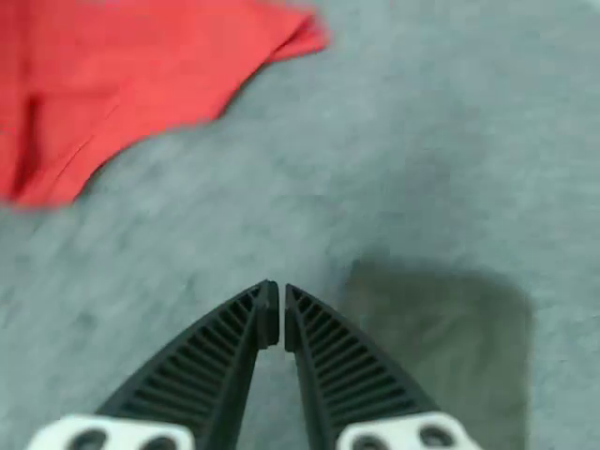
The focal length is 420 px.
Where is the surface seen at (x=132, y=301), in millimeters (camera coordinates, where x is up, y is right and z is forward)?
(-50, -116, 281)

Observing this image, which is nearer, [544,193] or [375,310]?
[375,310]

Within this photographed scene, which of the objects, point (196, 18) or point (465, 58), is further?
point (465, 58)

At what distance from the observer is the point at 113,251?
0.279 m

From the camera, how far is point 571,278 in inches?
14.13

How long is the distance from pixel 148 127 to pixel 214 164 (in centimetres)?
4.9

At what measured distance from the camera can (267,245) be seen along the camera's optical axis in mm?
301

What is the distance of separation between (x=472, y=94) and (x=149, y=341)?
0.309m

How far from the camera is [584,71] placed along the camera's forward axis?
0.372 m

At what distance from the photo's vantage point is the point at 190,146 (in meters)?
0.292

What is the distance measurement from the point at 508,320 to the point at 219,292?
0.220 meters

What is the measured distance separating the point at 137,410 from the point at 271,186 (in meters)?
0.233

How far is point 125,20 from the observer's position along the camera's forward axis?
28.4cm

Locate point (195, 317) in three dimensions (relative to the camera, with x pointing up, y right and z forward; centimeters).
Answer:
(-6.3, -7.7, 28.9)

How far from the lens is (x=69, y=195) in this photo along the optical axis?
0.272m

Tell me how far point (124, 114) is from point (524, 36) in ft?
1.074

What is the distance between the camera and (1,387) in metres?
0.263

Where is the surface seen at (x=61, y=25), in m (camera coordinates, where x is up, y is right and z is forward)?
(0.130, -0.161, 0.275)

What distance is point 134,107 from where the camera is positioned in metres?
0.283

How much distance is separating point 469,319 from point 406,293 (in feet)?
0.175
